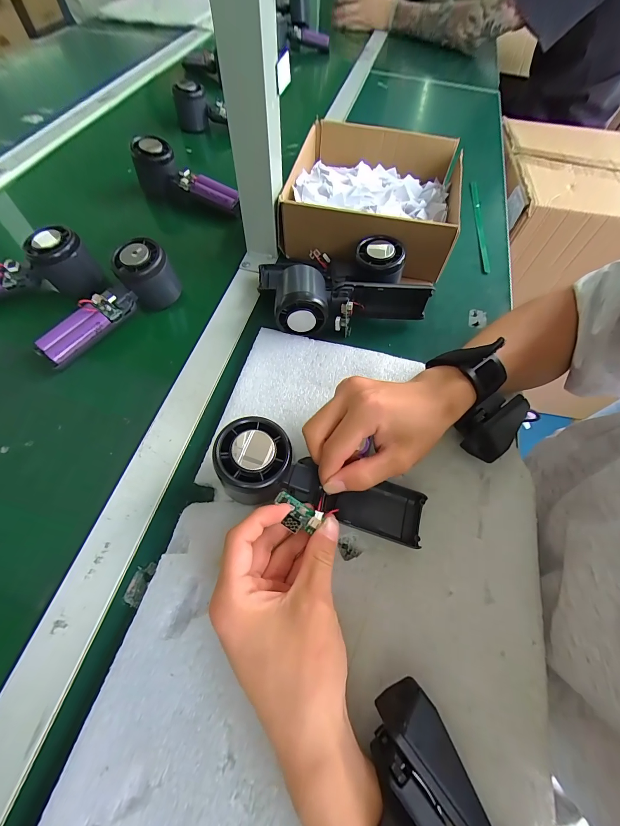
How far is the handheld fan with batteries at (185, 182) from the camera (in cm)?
44.7
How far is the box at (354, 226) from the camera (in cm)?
43.2
